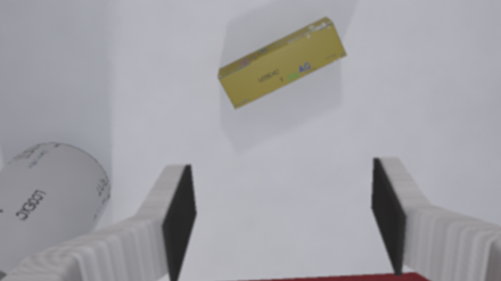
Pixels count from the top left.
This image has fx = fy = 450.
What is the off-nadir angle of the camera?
23 degrees.
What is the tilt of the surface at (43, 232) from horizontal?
90 degrees.
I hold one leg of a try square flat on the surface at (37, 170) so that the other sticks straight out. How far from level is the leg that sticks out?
0 degrees.
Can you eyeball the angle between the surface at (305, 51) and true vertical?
90 degrees.
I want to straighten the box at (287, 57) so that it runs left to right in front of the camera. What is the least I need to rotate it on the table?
27 degrees.
